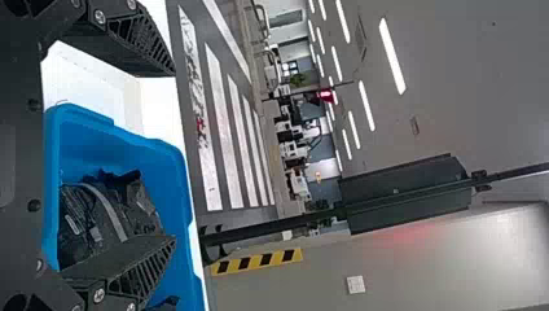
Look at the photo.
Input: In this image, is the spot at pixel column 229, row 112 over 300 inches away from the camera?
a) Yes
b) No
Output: b) No
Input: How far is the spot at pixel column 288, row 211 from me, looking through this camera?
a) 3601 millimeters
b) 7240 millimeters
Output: b) 7240 millimeters
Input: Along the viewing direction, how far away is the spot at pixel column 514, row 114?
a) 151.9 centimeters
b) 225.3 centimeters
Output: b) 225.3 centimeters
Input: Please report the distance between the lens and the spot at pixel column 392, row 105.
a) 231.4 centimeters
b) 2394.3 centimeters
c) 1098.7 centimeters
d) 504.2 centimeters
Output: d) 504.2 centimeters
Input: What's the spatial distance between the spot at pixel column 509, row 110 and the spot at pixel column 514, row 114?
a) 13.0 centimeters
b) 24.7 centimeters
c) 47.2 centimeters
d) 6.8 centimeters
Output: d) 6.8 centimeters
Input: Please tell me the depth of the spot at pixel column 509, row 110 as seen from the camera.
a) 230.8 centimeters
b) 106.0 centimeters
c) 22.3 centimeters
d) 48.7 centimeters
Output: a) 230.8 centimeters
